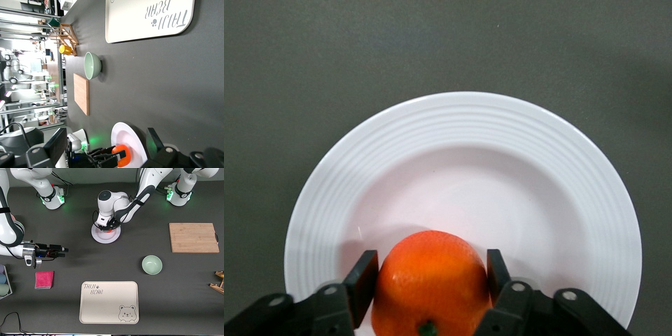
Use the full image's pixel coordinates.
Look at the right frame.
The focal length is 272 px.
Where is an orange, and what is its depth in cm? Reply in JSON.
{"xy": [430, 280], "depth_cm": 13.0}
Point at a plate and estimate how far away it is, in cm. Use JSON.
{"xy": [461, 127], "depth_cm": 16.5}
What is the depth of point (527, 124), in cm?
16.4
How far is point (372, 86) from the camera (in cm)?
18.8
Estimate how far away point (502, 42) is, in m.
0.185
